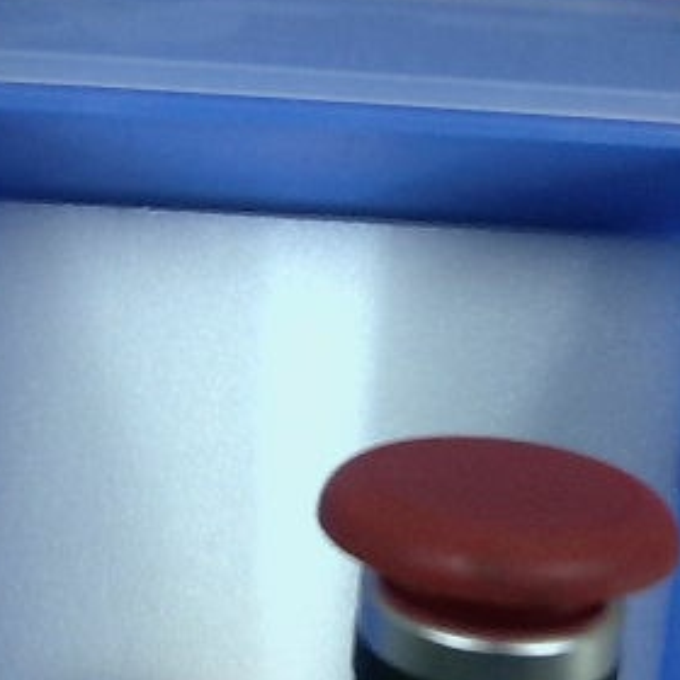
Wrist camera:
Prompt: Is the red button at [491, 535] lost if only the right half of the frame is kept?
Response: no

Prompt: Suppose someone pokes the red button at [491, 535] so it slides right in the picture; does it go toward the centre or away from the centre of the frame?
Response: away from the centre

